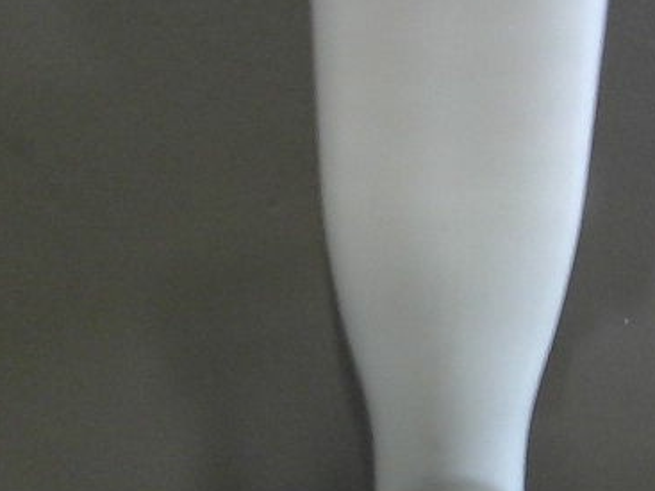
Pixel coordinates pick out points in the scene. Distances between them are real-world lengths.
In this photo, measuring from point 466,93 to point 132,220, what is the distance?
0.08 meters

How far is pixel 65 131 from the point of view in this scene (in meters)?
0.18

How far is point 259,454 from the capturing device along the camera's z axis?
0.21 meters

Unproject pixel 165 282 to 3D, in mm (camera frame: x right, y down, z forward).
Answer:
(-36, 8, 191)

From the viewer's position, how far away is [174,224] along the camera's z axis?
18.5cm

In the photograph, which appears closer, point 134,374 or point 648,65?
point 648,65

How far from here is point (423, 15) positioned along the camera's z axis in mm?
143

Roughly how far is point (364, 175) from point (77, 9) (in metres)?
0.07

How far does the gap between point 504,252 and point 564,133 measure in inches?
1.02

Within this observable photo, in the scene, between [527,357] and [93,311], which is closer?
[527,357]

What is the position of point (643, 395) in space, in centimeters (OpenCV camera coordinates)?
(7.7, 3.7, 19.7)

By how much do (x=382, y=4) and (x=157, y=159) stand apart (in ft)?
0.20

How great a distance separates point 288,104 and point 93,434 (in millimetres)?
95

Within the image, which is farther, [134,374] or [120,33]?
[134,374]

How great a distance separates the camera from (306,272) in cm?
18.8

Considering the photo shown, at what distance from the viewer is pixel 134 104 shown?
17.4 centimetres

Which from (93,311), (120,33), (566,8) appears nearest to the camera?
(566,8)

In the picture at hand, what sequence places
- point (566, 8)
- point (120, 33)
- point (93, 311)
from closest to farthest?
point (566, 8) → point (120, 33) → point (93, 311)

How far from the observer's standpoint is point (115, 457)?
0.21 meters

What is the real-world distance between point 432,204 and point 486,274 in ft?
0.06

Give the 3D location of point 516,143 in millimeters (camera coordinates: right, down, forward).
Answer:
(35, -19, 149)

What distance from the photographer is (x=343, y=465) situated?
0.687ft

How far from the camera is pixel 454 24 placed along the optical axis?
5.62 inches
